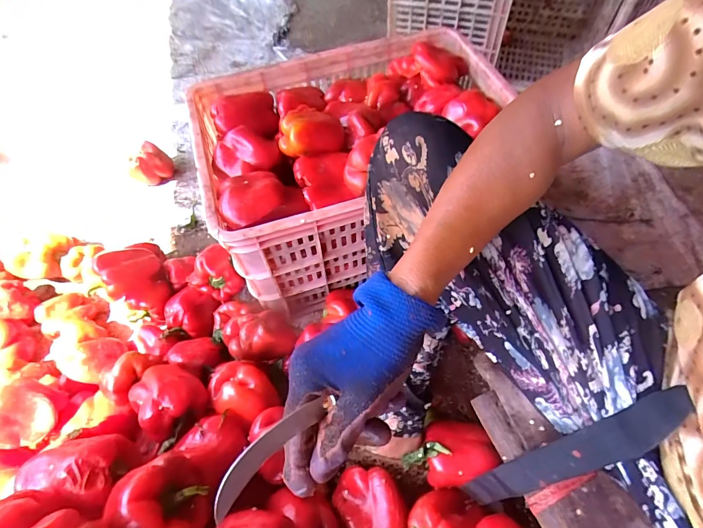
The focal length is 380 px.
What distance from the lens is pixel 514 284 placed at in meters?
0.335

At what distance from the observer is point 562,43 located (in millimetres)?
1092

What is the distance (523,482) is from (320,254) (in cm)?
37.7

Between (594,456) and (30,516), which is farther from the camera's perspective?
(30,516)

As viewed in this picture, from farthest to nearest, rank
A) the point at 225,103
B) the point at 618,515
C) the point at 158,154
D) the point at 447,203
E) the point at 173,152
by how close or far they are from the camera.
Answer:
the point at 173,152
the point at 158,154
the point at 225,103
the point at 618,515
the point at 447,203

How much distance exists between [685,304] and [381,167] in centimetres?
26.4

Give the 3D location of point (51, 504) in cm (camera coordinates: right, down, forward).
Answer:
(-30.3, 24.2, 38.1)

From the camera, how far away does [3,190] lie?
36.11 inches

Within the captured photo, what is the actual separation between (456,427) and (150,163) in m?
0.843

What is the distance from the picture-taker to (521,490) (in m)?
0.392

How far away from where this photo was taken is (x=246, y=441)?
50.4cm

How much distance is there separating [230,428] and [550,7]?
4.286 ft

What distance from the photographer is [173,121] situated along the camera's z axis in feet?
3.390

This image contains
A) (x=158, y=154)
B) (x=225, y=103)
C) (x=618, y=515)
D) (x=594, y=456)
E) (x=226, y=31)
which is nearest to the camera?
(x=594, y=456)

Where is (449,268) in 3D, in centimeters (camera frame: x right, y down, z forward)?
(7.0, 0.3, 27.1)

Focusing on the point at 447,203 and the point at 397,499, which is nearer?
the point at 447,203

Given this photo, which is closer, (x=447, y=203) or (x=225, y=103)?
(x=447, y=203)

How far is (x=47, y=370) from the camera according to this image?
0.658 meters

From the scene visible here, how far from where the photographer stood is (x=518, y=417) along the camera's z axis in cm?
40.8

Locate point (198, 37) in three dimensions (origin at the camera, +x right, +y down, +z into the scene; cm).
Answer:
(-52.5, -77.6, 129.7)

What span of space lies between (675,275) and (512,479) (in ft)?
1.989

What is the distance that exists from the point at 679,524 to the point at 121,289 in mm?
742

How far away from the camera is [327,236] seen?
55.8 centimetres
